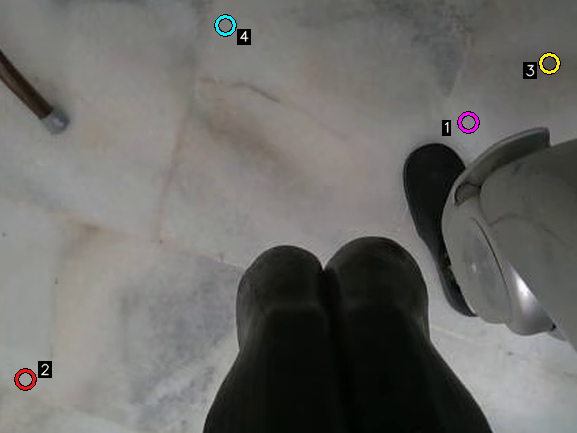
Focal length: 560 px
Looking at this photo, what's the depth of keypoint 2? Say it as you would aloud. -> Seventy centimetres
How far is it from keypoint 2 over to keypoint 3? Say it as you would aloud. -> Seventy-two centimetres
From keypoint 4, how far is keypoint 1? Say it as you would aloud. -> Twenty-eight centimetres
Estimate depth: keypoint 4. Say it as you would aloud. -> Sixty-two centimetres
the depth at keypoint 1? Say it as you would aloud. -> Fifty-nine centimetres
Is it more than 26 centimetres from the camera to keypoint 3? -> Yes
